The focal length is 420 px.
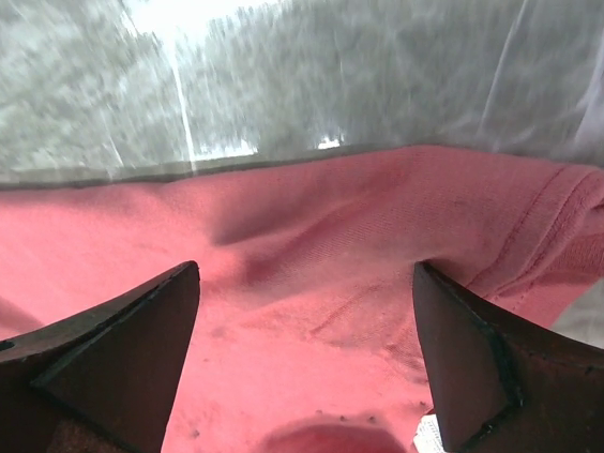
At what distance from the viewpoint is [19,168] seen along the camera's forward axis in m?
0.179

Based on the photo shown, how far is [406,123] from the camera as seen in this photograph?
0.120 meters

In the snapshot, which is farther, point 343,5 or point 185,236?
point 185,236

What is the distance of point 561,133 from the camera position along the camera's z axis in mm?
109

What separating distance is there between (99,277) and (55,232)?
0.027 m

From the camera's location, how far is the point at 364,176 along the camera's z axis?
0.432 feet

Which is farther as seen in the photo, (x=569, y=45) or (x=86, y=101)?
(x=86, y=101)

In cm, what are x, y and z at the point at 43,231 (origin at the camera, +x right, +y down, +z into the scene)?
(-11.3, 0.2, 18.8)

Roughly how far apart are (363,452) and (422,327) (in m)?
0.115

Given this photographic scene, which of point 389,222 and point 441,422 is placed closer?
point 441,422

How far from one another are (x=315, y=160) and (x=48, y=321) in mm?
181

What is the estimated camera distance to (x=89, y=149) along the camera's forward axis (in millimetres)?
162

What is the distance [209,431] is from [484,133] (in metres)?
0.223

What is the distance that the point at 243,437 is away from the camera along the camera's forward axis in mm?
243

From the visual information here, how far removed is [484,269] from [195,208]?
0.103 m

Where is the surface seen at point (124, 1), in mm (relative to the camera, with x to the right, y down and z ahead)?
(-52, -66, 123)

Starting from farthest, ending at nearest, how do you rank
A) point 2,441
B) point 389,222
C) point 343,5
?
point 389,222 → point 343,5 → point 2,441

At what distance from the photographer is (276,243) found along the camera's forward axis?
15.4 cm

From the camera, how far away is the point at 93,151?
0.161 meters

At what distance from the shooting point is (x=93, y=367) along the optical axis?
83mm

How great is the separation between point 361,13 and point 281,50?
0.081 ft

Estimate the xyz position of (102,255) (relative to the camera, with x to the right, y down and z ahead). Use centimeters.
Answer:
(-8.7, 1.3, 18.6)

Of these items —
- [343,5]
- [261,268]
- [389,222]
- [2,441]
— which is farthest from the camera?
[261,268]
